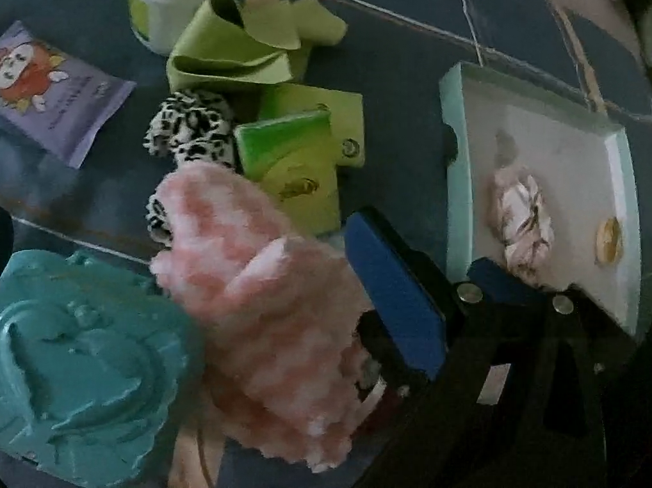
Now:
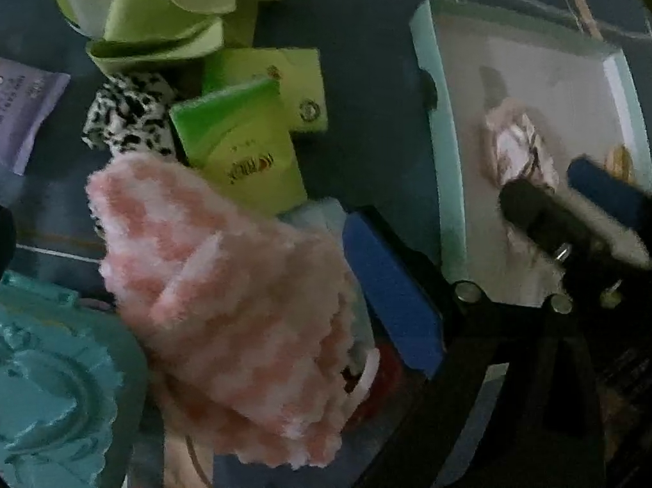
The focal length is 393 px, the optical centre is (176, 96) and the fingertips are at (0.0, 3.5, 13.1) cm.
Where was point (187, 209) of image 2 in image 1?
[250, 217]
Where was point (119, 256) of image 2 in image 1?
[185, 252]
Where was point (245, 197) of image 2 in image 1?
[294, 214]
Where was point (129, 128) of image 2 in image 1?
[197, 140]
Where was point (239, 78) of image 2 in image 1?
[292, 110]
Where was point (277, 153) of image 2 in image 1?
[323, 179]
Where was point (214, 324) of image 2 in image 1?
[265, 320]
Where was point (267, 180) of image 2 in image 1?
[310, 203]
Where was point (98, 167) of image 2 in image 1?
[169, 170]
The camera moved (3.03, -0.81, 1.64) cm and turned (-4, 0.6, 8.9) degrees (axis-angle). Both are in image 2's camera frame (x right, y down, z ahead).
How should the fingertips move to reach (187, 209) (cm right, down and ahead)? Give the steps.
Same point in image 1: (250, 217)
Lens distortion: small
Corrected for the turn = (250, 217) rotated by (4, -0.6, -8.9) degrees = (260, 175)
Parallax in x = 260 - 187 = 73 px
Pixels from centre = 260 - 176 = 84 px
Depth = (focal length * move right - pixels from centre * move ahead) / parallax = (393 * 3.03 - 84 * 1.64) / 73 = (1190.79 - 137.76) / 73 = 1053.03 / 73 = 14.4 cm
Right of the camera ~ 0.4 cm
Down from the camera ~ 4.3 cm
From the fingertips = (right, down, depth) - fingertips = (0.4, 4.3, 14.4) - (0.0, 3.5, 13.1) = (0.4, 0.8, 1.3) cm
Between the fingers? maybe
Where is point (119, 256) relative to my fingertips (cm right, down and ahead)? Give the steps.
Same point in image 1: (185, 252)
Lens distortion: small
Corrected for the turn = (185, 252) rotated by (4, -0.6, -8.9) degrees = (202, 218)
Parallax in x = 202 - 119 = 83 px
Pixels from centre = 202 - 176 = 26 px
Depth = (focal length * move right - pixels from centre * move ahead) / parallax = (393 * 3.03 - 26 * 1.64) / 83 = (1190.79 - 42.64) / 83 = 1148.15 / 83 = 13.8 cm
Right of the camera ~ -2.2 cm
Down from the camera ~ 6.1 cm
From the fingertips = (right, down, depth) - fingertips = (-2.2, 6.1, 13.8) - (0.0, 3.5, 13.1) = (-2.2, 2.6, 0.7) cm
Between the fingers? no
